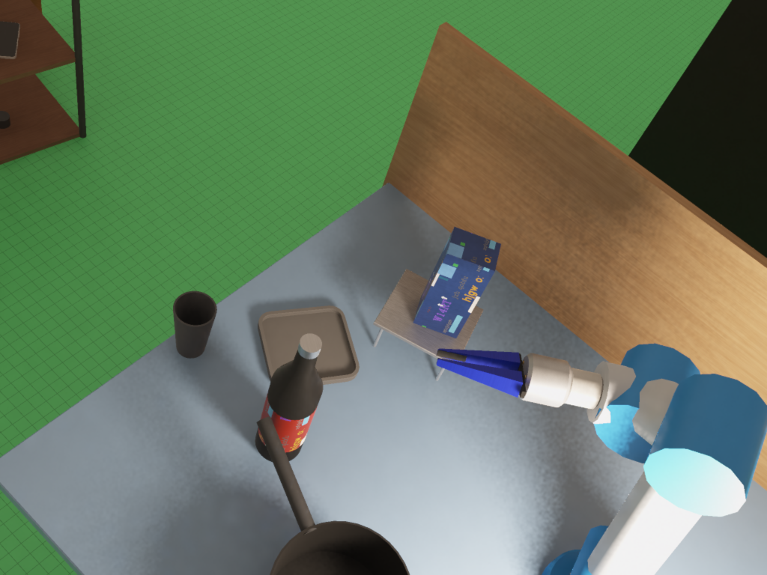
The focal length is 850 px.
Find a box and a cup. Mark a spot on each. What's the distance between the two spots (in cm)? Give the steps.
Box: at (457, 282), depth: about 135.4 cm
Cup: at (193, 314), depth: about 139.4 cm
Difference across the image: about 43.3 cm
Depth difference = 139.4 - 135.4 = 4.0 cm
Total distance = sqrt(difference across the image^2 + depth difference^2) = sqrt(43.3^2 + 4.0^2) = 43.5 cm
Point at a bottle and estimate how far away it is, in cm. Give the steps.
Position in the image: (293, 398)
Opposite edges: (269, 385), (318, 403)
Span in the image = sqrt((318 - 269)^2 + (403 - 385)^2) = 52 px
True span: about 7.3 cm
Depth = focal length * true span / span in the image = 850 * 7.3 / 52 = 119.3 cm
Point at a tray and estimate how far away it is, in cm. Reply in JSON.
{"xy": [300, 322], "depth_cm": 150.3}
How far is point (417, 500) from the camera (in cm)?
136.1
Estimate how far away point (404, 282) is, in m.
1.510
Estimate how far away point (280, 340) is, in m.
1.471
